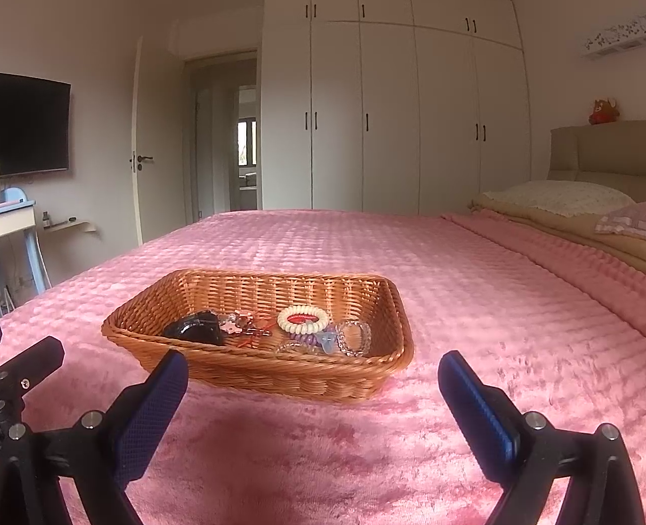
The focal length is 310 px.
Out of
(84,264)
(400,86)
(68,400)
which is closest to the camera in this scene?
(68,400)

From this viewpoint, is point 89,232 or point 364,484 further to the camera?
point 89,232

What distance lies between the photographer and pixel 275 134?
2050mm

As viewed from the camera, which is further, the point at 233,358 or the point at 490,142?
the point at 490,142

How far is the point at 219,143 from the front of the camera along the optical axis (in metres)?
3.76

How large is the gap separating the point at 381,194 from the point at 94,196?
2.01 meters

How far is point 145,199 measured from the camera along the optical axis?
84.25 inches

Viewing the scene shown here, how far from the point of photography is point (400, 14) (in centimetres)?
173.4

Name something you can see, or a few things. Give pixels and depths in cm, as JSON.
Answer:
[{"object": "jewelry basket", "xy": [342, 291], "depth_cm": 38.5}]

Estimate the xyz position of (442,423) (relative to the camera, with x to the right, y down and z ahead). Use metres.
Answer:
(0.099, 0.132, 0.217)

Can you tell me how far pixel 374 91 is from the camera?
1938 mm

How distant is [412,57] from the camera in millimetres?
1838

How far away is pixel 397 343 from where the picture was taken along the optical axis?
23.6 centimetres

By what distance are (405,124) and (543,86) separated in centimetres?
118.6

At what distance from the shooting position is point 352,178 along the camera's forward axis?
2121 millimetres

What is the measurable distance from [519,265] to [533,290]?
191mm

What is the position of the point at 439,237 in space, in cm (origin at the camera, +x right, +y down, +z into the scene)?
(37.0, -8.0, 93.4)

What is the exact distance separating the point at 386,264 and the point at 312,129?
168.4 cm
